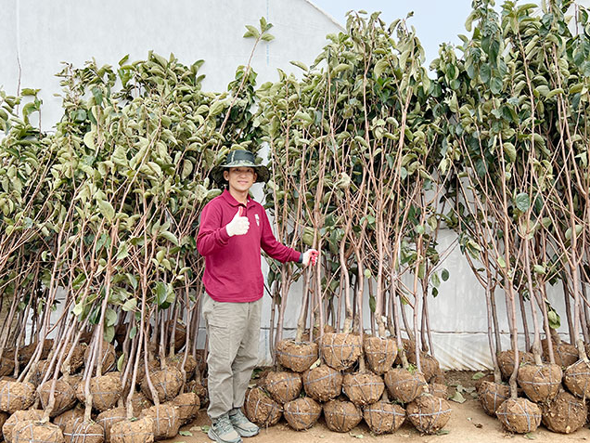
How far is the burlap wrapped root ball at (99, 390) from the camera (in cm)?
254.1
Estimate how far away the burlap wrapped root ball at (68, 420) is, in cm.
252.5
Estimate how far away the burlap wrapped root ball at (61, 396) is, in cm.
254.5
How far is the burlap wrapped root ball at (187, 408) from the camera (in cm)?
268.0
